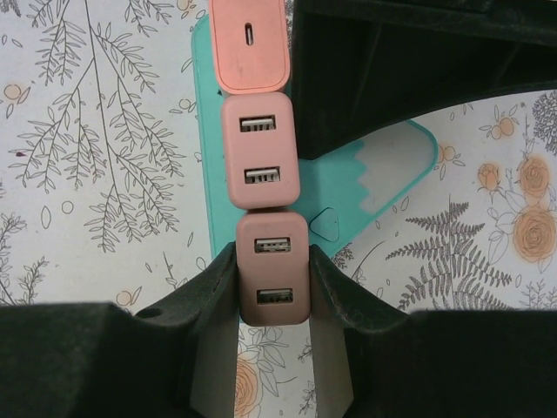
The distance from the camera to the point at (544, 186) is 248 millimeters.
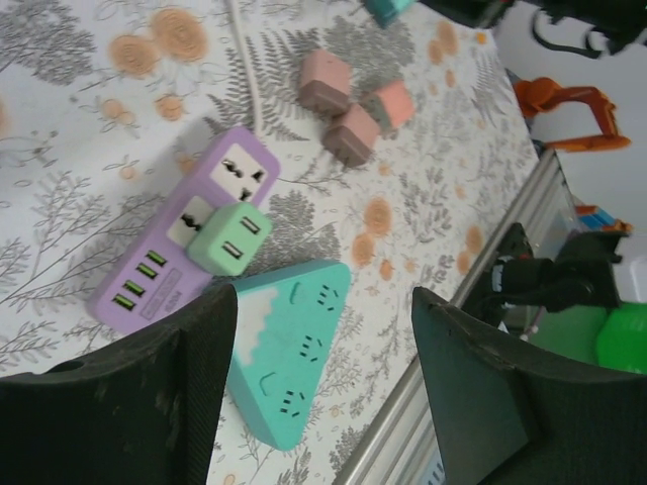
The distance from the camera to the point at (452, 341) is 98 millimeters.
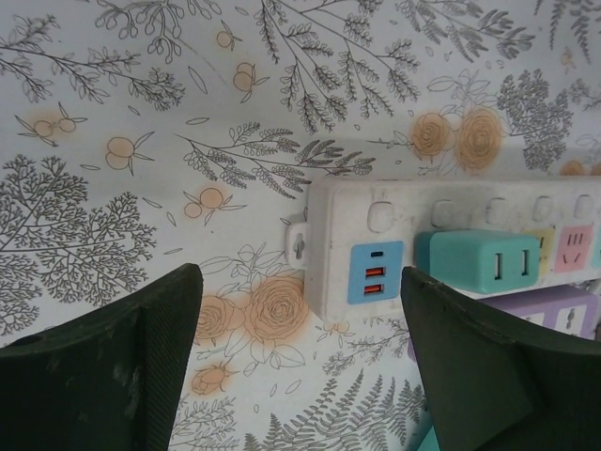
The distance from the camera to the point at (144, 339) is 96 millimeters.
